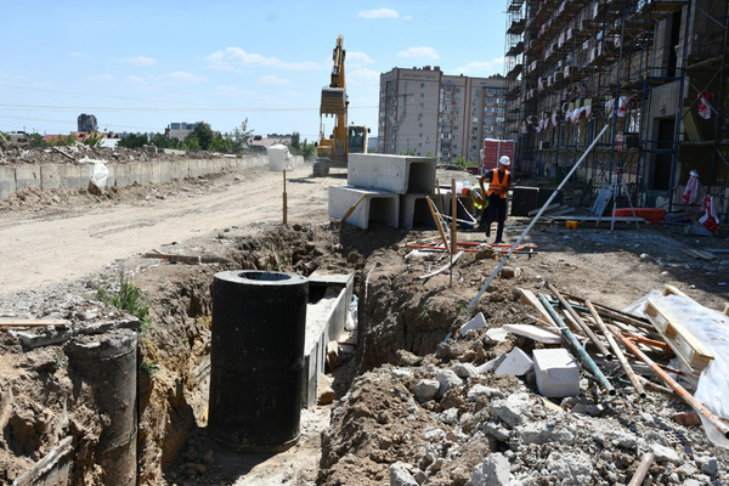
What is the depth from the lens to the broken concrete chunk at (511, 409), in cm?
457.8
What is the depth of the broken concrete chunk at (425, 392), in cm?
571.5
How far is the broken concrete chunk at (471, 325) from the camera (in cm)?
726.2
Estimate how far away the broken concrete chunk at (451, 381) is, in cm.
567.6
